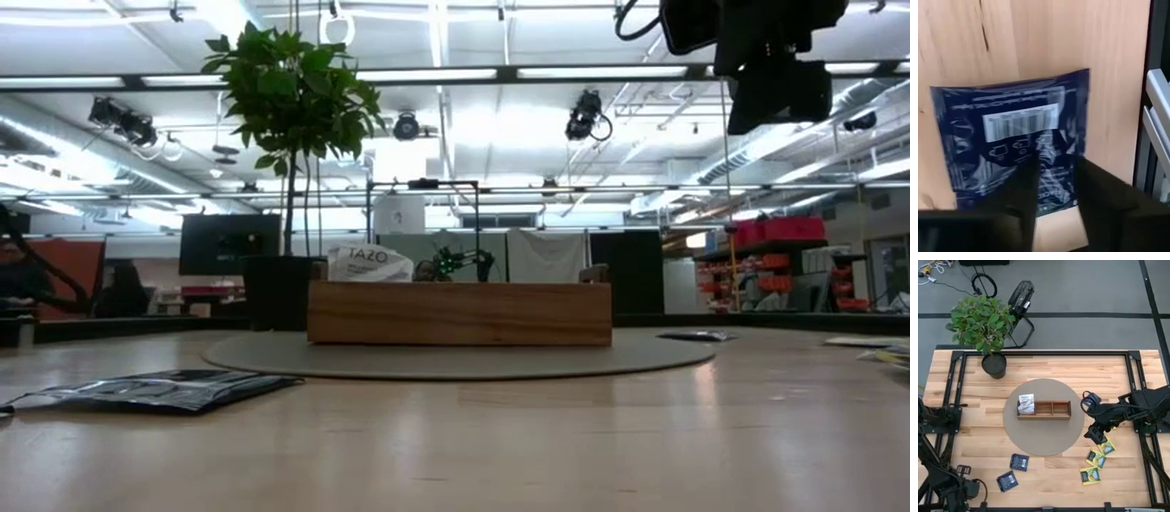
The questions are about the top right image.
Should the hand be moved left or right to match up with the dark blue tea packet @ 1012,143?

Left

